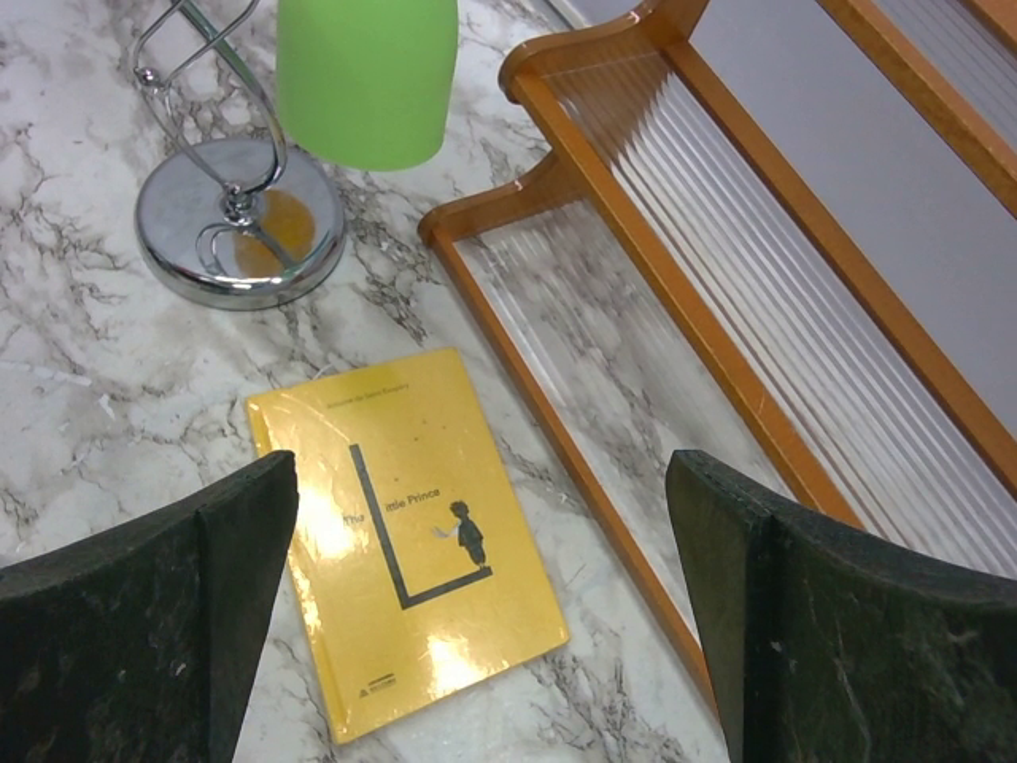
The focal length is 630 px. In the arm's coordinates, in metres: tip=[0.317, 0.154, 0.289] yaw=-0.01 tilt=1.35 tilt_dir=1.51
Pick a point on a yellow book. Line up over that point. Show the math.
Yellow book: at (425, 595)
Going straight down, the gripper lands at: (394, 602)
Offset right in the picture ≈ 0.019 m
Offset up in the picture ≈ 0.005 m
Picture right, in the arm's axes = (cos(yaw), sin(yaw)) = (cos(-0.01), sin(-0.01)) = (1.000, -0.010)
Picture up, in the arm's axes = (-sin(yaw), cos(yaw)) = (0.010, 1.000)
Move = offset right · picture right + offset up · picture up = 0.019 · (1.000, -0.010) + 0.005 · (0.010, 1.000) = (0.019, 0.005) m
New position = tip + move = (0.317, 0.154) + (0.019, 0.005) = (0.336, 0.159) m
Distance to move = √(0.019² + 0.005²) = 0.01965 m
Lined up to begin with (within 0.02 m)? 0.01965 < 0.02, so yes
